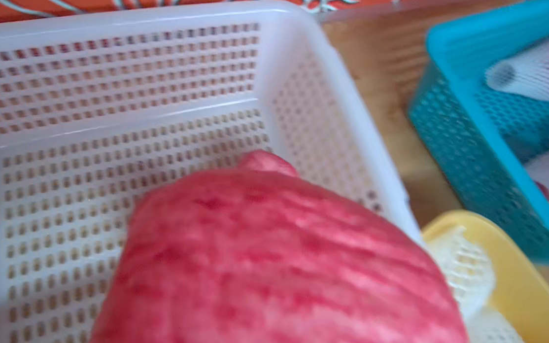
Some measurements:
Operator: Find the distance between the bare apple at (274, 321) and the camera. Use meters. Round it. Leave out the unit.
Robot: 0.06
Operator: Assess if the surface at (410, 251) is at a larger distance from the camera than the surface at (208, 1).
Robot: no
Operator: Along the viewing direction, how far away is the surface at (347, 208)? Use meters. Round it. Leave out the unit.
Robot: 0.07
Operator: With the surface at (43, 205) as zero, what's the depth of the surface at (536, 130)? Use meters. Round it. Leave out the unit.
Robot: 0.19
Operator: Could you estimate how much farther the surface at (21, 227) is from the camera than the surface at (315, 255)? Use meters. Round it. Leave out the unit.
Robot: 0.21
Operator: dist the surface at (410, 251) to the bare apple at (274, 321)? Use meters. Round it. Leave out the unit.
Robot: 0.03
